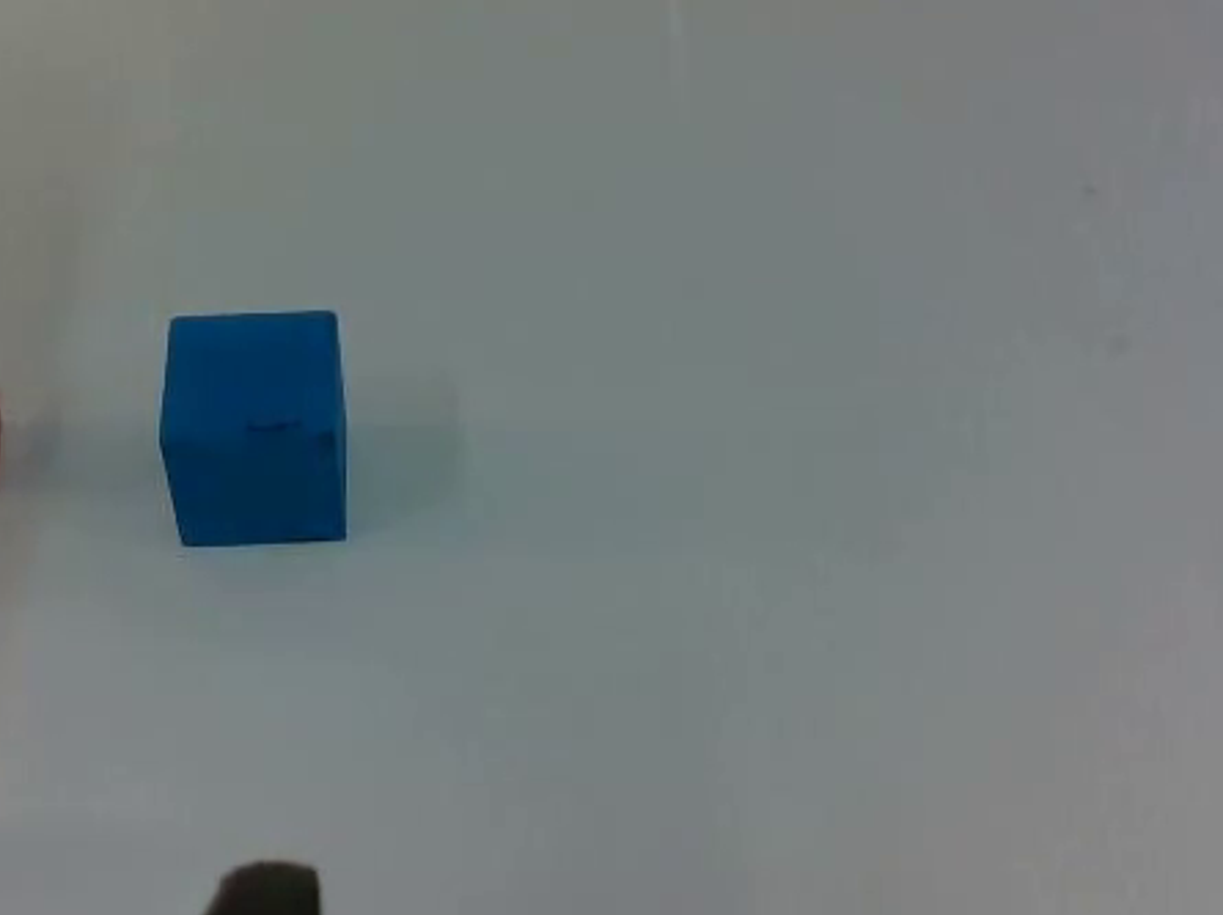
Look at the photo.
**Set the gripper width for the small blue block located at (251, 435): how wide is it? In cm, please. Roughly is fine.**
5 cm

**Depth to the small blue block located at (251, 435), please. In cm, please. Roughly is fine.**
46 cm

